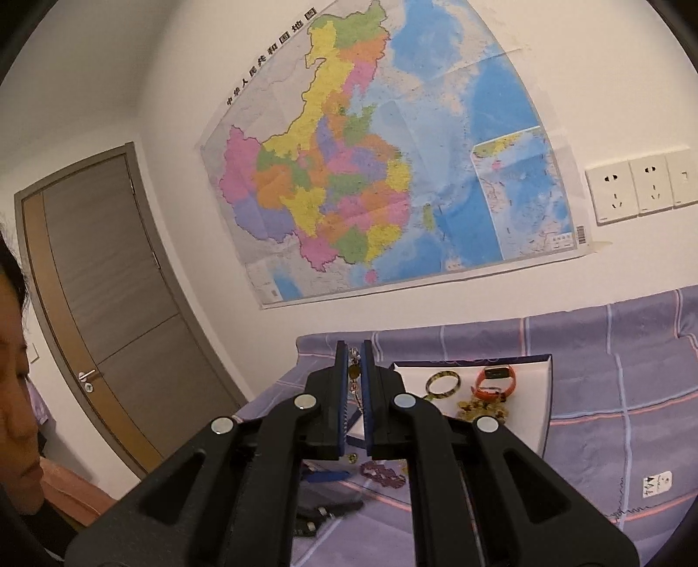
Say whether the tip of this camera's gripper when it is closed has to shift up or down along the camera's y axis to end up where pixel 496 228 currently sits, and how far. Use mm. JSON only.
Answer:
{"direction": "up", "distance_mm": 122}

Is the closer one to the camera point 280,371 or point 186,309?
point 280,371

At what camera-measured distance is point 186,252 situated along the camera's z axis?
4.040ft

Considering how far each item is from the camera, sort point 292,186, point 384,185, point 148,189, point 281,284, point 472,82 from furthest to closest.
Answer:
point 148,189, point 281,284, point 292,186, point 384,185, point 472,82

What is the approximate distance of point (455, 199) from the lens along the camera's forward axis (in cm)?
40.4

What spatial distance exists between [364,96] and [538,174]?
32.5cm

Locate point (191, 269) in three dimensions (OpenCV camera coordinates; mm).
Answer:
(-869, -64, 1272)

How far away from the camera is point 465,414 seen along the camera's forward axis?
32.9cm

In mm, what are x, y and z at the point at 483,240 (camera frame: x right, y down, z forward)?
(219, -68, 406)

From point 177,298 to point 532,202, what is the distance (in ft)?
5.473

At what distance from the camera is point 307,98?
468 mm

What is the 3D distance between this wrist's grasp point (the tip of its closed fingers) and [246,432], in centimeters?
6.9

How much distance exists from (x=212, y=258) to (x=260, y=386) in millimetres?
792

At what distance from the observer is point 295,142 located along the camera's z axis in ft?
1.751

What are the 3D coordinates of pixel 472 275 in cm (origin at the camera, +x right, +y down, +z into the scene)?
(21.6, -0.9, 44.5)

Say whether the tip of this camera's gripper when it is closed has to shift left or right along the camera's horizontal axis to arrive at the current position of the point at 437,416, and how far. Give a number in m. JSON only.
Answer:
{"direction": "right", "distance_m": 0.025}

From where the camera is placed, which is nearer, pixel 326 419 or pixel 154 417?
pixel 326 419

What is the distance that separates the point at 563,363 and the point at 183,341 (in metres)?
1.697

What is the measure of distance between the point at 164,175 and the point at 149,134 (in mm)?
346

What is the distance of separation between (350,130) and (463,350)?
477 millimetres

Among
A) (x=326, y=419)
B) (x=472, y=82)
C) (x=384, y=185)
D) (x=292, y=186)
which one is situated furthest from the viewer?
(x=292, y=186)

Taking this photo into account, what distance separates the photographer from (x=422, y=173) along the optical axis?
415 mm

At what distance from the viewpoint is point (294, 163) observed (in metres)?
0.564

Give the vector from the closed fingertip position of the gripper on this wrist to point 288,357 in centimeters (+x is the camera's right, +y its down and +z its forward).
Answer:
(-25.0, 26.3, 87.0)

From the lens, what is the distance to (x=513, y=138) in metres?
0.305

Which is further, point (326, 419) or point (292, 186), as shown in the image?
point (292, 186)

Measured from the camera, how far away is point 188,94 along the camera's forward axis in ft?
2.270
